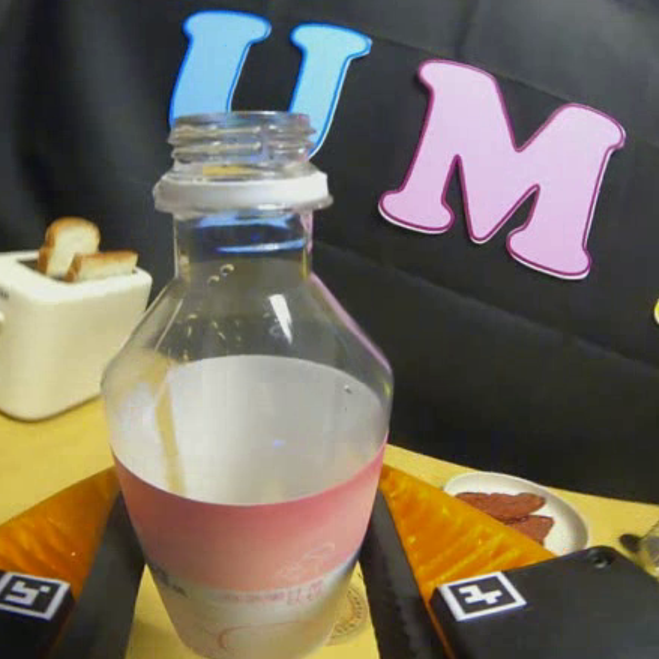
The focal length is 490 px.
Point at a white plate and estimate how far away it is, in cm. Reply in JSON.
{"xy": [568, 538], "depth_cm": 39.4}
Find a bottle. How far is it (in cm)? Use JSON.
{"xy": [246, 376], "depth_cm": 8.5}
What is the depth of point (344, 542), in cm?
9.6
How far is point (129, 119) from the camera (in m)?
0.846
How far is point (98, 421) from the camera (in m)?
0.502
